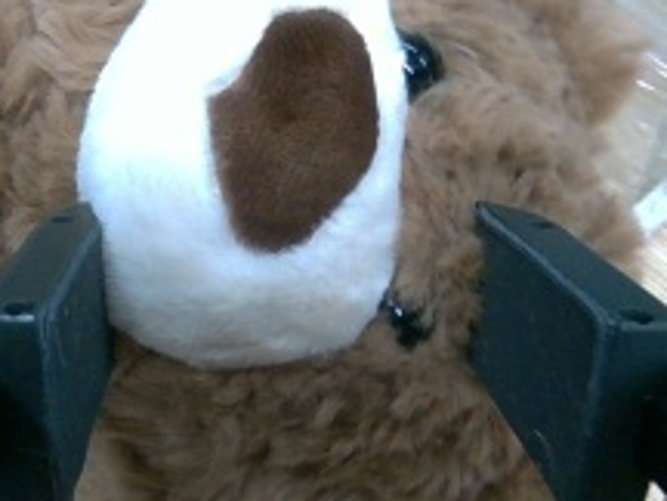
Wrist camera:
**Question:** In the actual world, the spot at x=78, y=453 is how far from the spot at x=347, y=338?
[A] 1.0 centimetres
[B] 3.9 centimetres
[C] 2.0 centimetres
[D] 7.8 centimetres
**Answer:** B

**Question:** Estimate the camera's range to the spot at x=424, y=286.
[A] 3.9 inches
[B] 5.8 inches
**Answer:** A

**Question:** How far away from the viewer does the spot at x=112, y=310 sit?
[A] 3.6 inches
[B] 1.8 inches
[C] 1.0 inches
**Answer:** A

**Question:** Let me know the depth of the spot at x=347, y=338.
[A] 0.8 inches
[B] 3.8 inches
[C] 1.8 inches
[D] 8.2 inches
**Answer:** B

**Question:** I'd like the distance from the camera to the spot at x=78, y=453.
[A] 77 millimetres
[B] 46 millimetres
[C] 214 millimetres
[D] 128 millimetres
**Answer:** A

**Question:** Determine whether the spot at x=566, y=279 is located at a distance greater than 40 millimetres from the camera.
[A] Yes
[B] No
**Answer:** A

